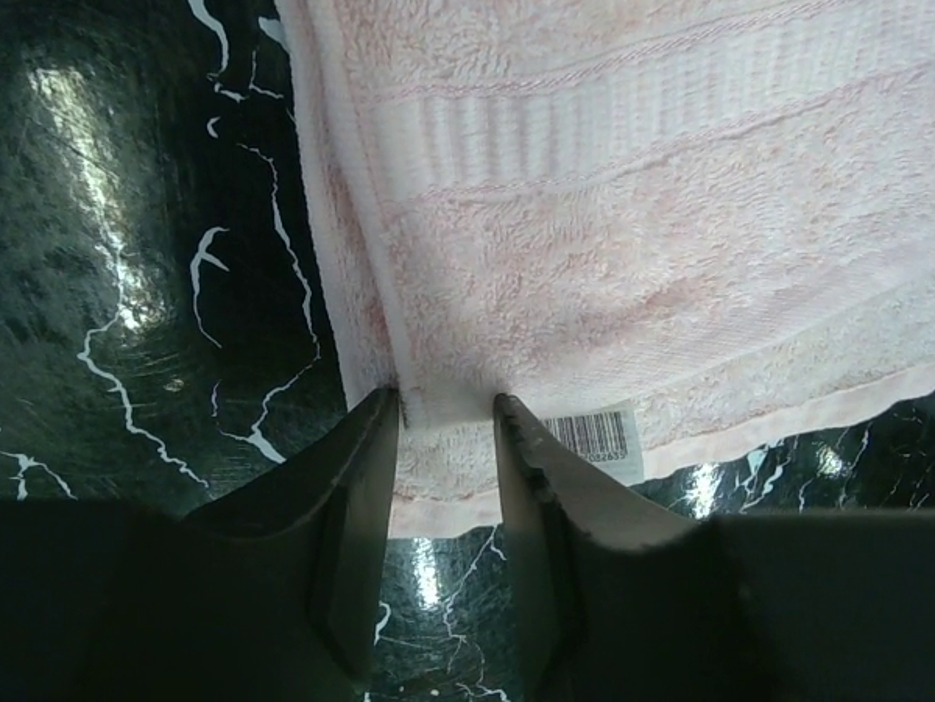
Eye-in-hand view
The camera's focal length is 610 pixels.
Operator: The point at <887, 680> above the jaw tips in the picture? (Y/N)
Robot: N
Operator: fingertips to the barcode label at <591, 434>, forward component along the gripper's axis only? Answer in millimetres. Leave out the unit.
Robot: 12
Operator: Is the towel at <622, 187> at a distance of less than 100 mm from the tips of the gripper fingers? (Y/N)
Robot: Y
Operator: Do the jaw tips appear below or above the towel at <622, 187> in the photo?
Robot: below
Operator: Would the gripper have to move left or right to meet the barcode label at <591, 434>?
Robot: right
